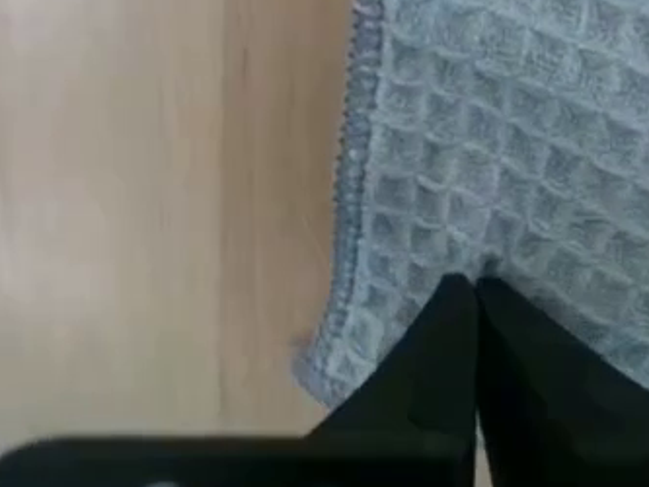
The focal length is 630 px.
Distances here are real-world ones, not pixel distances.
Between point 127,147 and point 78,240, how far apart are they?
0.074ft

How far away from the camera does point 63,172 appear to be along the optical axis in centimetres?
11.8

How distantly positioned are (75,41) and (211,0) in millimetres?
26

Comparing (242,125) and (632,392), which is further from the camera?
(242,125)

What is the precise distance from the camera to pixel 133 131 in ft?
0.36

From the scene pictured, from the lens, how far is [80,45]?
10.7cm

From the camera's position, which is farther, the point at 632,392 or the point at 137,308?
the point at 137,308

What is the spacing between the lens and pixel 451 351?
2.96 inches

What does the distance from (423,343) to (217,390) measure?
0.06m

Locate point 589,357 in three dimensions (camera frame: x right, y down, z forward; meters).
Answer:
(0.031, 0.014, 0.071)

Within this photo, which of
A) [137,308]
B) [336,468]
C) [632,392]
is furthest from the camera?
[137,308]

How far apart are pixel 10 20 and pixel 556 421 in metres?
0.10

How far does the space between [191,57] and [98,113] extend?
2.1 cm

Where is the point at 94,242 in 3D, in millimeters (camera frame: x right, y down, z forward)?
(-41, 0, 122)

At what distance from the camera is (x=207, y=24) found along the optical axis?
0.10 m

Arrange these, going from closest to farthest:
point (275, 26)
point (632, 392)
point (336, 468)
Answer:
point (336, 468) → point (632, 392) → point (275, 26)

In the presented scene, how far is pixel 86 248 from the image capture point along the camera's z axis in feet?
0.41

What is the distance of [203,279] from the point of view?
11.8 cm

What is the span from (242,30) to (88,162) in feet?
0.12

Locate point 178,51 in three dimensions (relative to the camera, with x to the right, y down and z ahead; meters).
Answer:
(-0.022, -0.030, 0.102)

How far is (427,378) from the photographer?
0.226 ft

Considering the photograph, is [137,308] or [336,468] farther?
[137,308]

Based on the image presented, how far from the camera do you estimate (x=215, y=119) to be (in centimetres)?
10.5
